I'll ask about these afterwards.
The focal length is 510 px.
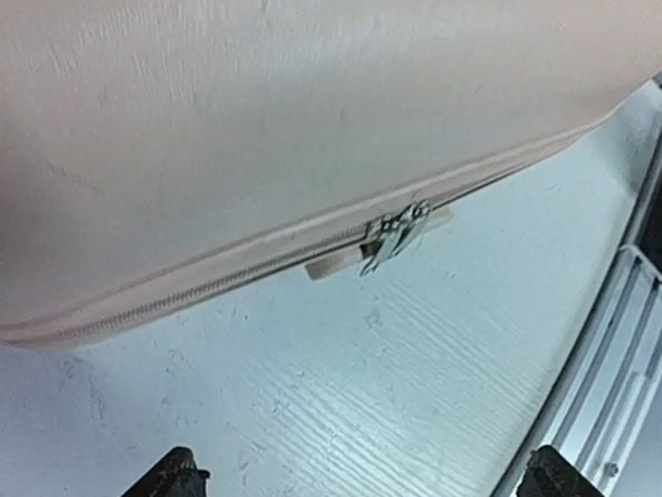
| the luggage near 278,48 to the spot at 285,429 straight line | 23.4 cm |
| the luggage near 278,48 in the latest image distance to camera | 10.7 cm |
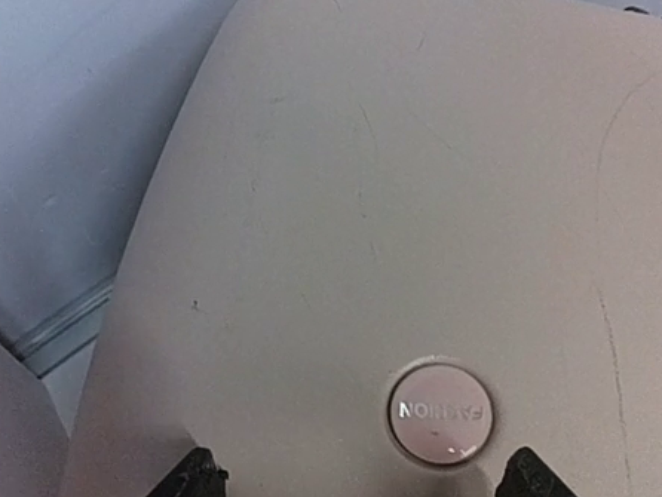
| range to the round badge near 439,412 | 11.4 cm |
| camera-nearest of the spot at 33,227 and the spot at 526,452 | The spot at 526,452 |
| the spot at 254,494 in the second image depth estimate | 10.4 cm |
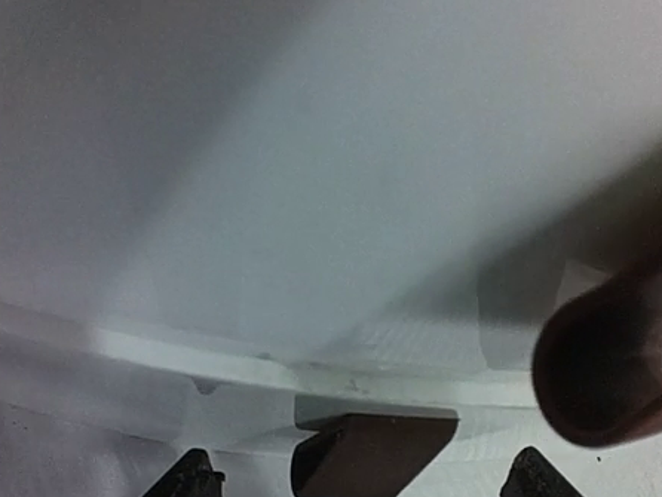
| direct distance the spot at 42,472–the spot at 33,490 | 0.5 cm |
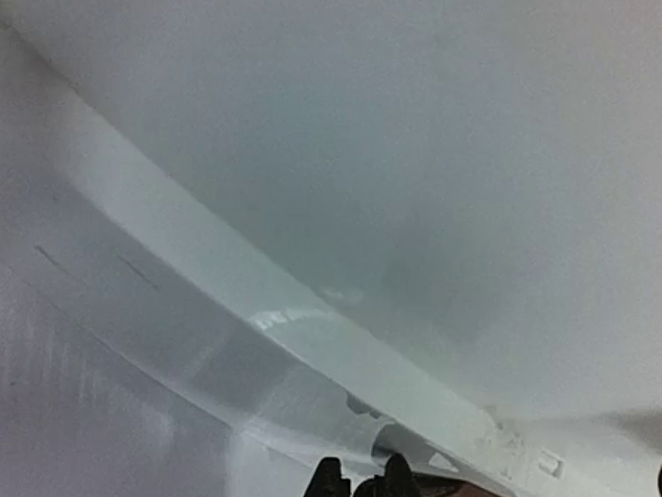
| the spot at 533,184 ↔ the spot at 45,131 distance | 5.9 cm |
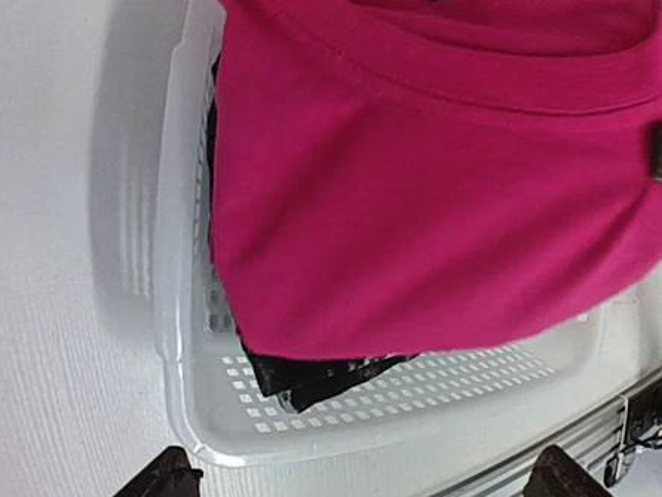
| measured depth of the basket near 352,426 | 27.8 cm |
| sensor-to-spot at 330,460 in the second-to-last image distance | 9.0 cm |
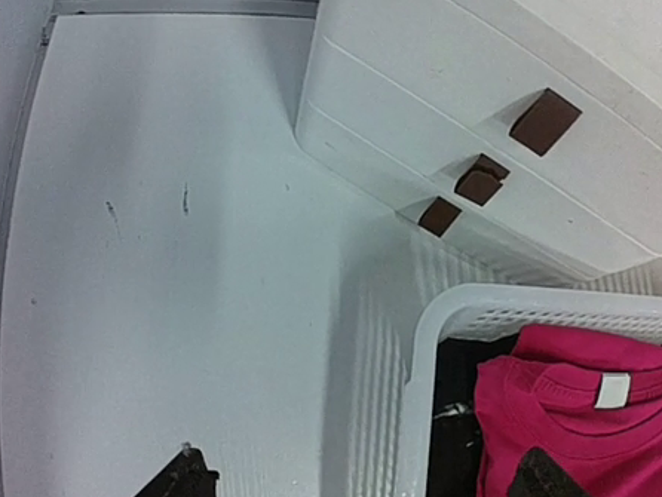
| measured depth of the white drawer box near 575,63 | 18.4 cm |
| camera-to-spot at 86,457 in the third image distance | 11.0 cm |
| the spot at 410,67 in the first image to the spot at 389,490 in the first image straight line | 25.8 cm |
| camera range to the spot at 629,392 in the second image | 11.5 cm |
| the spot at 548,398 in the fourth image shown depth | 7.3 cm |
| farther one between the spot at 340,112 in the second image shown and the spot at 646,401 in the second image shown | The spot at 340,112 in the second image shown |
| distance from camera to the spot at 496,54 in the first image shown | 13.8 cm |
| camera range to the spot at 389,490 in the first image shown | 29.1 cm |
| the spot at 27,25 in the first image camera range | 8.0 cm |
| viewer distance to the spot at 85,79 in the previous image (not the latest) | 27.6 cm |
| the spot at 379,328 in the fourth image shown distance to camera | 7.4 cm |
